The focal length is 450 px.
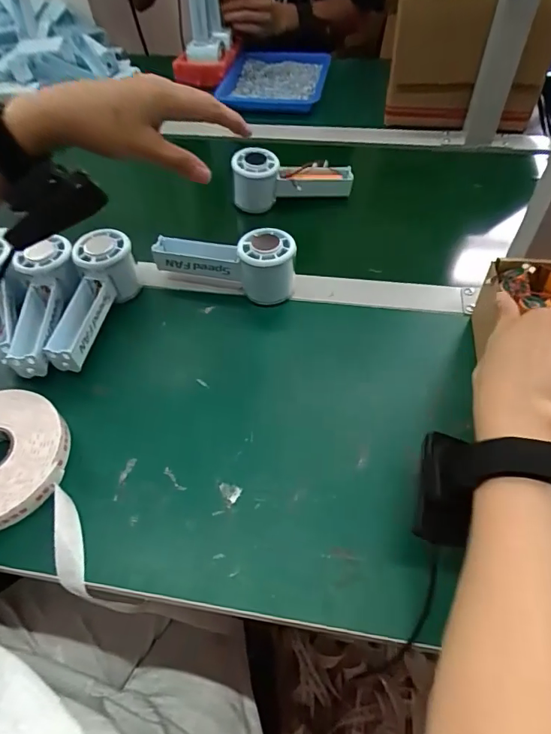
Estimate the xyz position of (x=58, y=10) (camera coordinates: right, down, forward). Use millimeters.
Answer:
(-435, -715, 908)

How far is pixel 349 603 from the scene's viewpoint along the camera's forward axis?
0.31 m

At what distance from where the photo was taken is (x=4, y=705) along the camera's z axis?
0.22m

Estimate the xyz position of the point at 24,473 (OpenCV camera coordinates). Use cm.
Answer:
(-19.7, 8.3, 35.6)

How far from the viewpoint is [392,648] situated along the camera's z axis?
2.281 ft

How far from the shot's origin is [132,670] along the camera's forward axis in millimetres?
465

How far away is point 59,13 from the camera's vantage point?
0.91 metres

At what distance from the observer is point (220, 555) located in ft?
1.09

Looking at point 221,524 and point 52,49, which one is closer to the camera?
point 221,524

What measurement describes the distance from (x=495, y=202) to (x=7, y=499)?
0.76m

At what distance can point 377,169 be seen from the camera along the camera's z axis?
714 mm

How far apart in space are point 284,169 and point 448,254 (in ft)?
1.27

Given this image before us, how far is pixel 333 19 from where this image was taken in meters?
0.97

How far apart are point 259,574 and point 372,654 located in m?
0.50

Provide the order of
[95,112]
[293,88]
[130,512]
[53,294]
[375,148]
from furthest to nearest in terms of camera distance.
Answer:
[293,88]
[375,148]
[53,294]
[130,512]
[95,112]

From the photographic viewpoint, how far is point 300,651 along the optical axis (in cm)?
70.4

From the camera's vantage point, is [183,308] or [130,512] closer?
[130,512]

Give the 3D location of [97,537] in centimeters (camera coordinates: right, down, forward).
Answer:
(-13.3, 12.8, 34.1)

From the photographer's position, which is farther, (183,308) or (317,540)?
(183,308)

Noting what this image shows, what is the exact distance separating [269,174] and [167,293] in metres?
0.20

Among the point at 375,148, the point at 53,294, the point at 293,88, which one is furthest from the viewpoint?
the point at 293,88

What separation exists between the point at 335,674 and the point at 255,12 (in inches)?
43.70

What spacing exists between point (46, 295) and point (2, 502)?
21.5 cm
